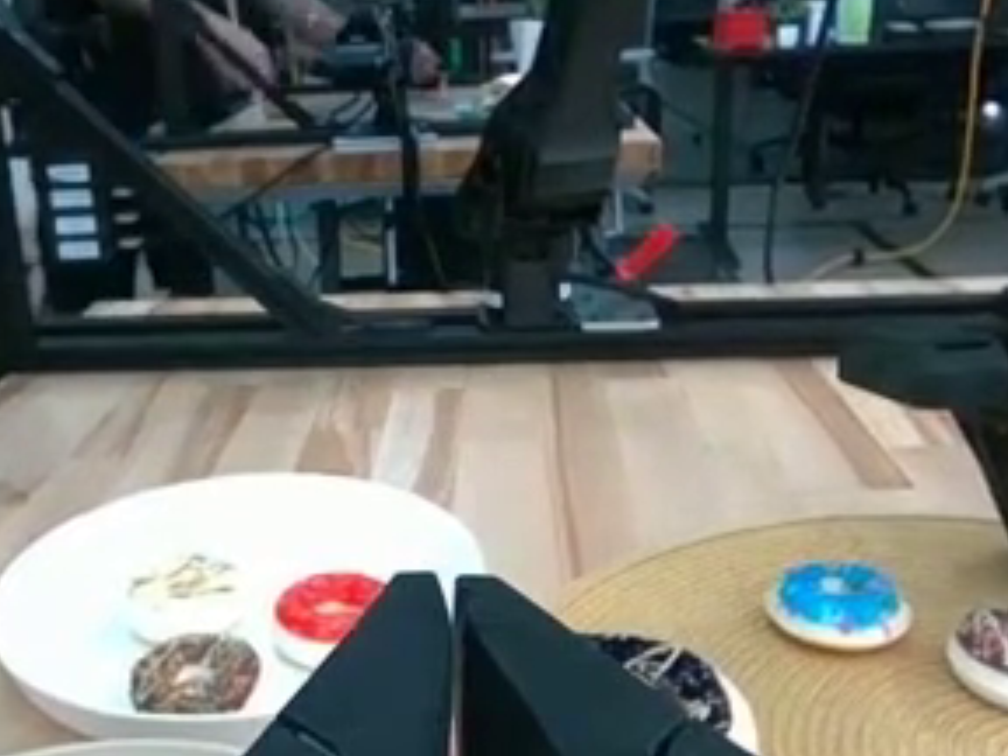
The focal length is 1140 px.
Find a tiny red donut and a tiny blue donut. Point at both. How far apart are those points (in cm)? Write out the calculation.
Tiny red donut: at (330, 600), depth ≈ 43.5 cm
Tiny blue donut: at (834, 603), depth ≈ 42.2 cm
Gap across the image ≈ 18.8 cm
Depth gap = 43.5 − 42.2 = 1.3 cm
Straight-line distance = √(gap across the image² + depth gap²) = √(18.8² + 1.3²) = 18.8 cm
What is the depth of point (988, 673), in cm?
37.8
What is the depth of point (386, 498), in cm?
51.3
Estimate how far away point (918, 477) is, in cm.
55.4
